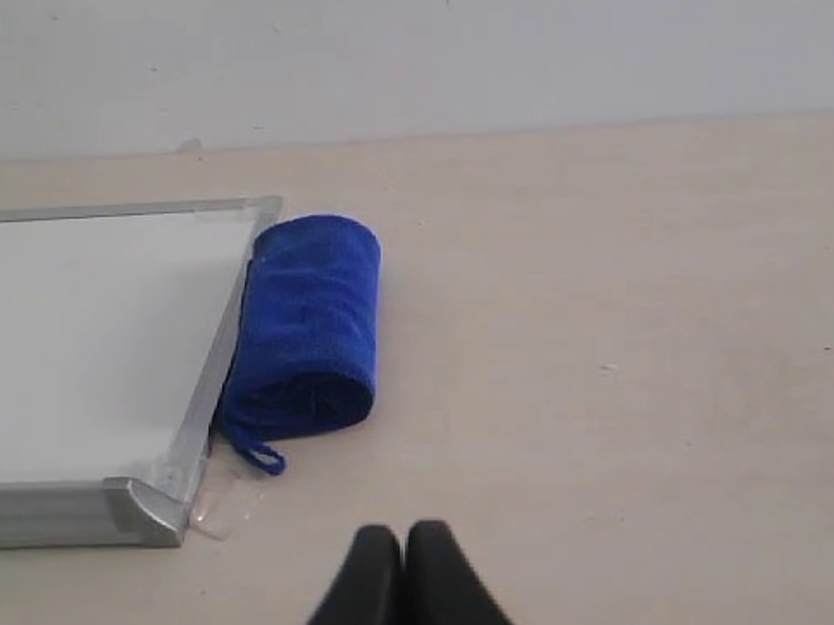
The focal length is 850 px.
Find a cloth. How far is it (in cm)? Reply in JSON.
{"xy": [305, 324], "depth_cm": 39.9}
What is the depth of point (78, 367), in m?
0.45
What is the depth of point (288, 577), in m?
0.33
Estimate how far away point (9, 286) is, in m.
0.52
